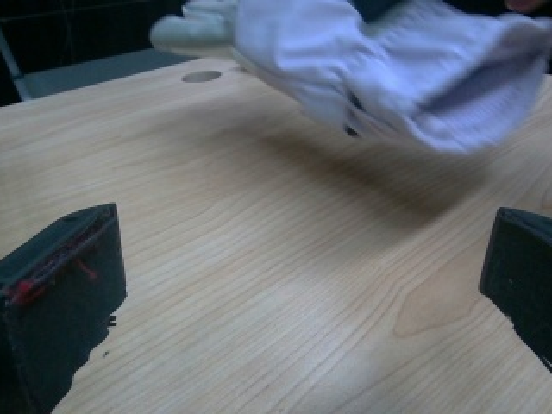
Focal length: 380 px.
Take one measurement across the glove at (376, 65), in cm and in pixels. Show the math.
True span ≈ 24.4 cm
Endpoints: (155, 29), (536, 91)
Span in the image = √((536 - 155)² + (91 - 29)²) = 386 px
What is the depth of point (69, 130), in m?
0.355
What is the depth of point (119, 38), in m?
1.420
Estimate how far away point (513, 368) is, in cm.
13.5
